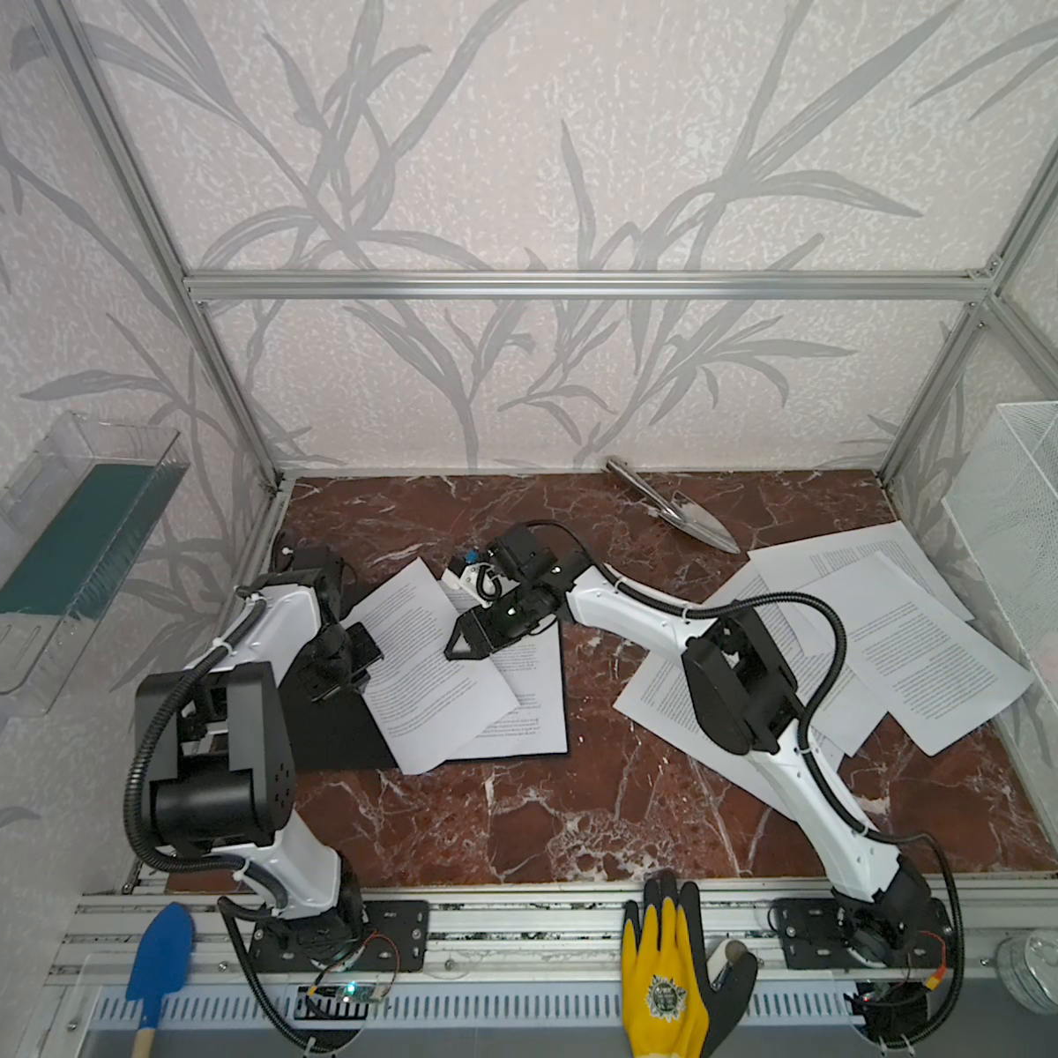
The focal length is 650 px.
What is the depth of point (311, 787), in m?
0.87
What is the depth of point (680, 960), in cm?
71.9
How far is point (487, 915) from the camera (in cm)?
78.0
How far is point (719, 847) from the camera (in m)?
0.82
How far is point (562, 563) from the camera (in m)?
0.79
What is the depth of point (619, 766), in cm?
89.0
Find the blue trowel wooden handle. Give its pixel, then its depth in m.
(161, 963), 0.741 m
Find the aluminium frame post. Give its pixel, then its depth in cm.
(268, 472), 123.3 cm
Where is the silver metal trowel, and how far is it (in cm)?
(679, 510), 117.2 cm
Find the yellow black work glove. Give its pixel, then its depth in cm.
(665, 965), 71.9 cm
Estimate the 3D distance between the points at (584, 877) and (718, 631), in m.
0.38
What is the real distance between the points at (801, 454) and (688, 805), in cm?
72.5
